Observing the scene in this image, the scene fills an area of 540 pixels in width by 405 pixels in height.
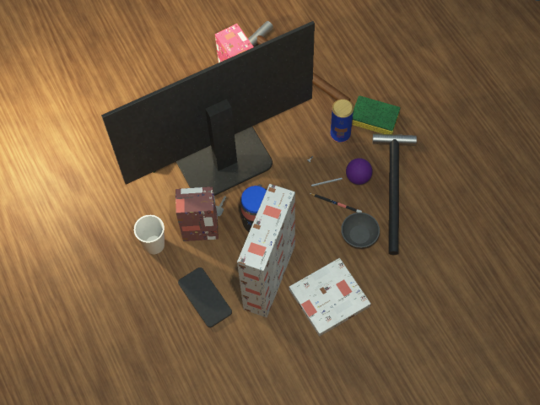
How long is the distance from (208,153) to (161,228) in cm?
26.4

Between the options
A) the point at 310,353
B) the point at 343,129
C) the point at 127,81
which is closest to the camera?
the point at 310,353

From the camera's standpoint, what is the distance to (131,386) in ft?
7.337

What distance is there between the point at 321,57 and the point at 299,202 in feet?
1.441

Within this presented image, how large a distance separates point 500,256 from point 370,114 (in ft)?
1.607

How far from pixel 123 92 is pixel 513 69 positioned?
104.3 centimetres

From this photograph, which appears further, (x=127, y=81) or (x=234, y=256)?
(x=127, y=81)

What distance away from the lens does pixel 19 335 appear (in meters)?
2.295

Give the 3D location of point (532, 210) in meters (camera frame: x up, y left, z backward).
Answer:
(-0.020, -0.654, -2.408)

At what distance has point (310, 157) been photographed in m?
2.479

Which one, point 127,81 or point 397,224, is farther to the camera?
point 127,81

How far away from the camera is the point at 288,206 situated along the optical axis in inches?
82.31

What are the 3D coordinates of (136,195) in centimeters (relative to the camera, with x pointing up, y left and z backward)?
(1.8, 33.8, -244.9)

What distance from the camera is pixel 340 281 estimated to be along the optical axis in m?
2.314

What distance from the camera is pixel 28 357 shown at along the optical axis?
2.271 m

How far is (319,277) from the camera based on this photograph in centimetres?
232.0

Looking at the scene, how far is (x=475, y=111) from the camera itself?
2.534 meters
